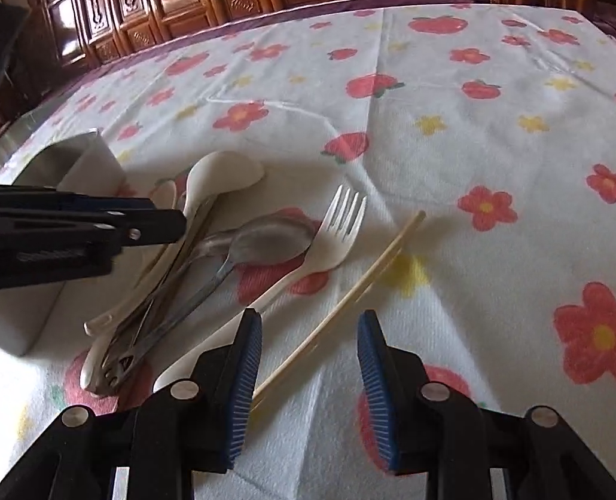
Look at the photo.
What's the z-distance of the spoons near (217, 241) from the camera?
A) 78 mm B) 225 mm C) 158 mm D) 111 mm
B
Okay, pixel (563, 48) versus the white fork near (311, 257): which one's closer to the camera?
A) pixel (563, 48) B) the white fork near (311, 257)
B
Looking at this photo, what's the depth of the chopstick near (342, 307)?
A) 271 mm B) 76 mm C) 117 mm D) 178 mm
D
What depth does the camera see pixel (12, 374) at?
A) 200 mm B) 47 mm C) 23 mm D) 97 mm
A
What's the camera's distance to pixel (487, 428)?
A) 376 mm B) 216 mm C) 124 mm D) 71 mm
D
